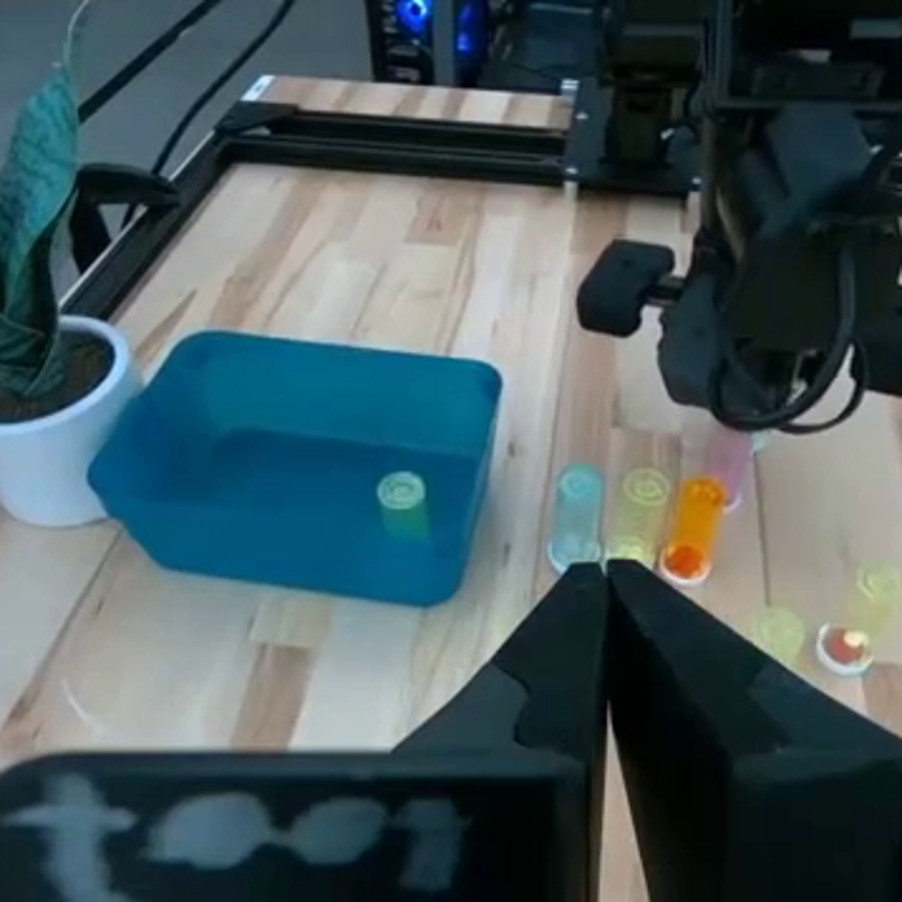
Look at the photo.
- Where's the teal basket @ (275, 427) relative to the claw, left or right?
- The teal basket @ (275, 427)? left.
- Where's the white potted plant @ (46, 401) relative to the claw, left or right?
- The white potted plant @ (46, 401)? left.
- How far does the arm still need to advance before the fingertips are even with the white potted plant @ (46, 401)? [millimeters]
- About 302 mm, forward only.
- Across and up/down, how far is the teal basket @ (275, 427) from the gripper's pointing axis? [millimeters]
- To line the gripper up with the teal basket @ (275, 427) in its own frame, it should move 169 mm to the left and 96 mm down.
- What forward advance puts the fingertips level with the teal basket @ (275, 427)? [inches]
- That'd be 14.6 in.
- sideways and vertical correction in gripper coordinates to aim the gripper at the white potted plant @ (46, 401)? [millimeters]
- Shift 262 mm to the left and 60 mm down.
